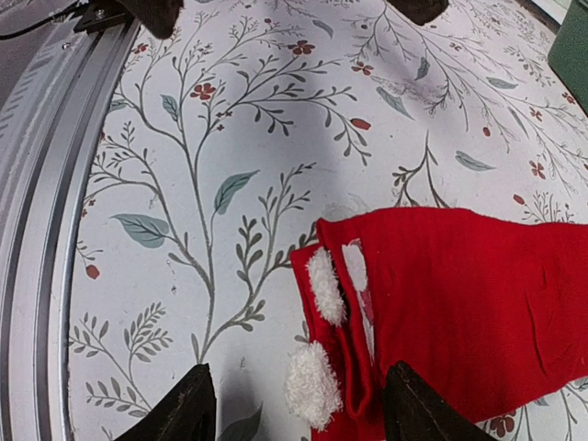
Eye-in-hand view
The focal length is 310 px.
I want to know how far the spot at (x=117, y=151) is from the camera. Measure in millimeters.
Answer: 154 millimeters
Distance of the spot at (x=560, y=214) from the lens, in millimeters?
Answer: 141 millimeters
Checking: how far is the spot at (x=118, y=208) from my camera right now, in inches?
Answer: 5.4 inches
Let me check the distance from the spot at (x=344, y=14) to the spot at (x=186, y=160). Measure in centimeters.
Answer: 18.9 centimeters
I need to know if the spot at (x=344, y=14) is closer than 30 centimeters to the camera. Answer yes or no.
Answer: yes
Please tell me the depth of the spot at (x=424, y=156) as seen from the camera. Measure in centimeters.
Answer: 15.4 centimeters
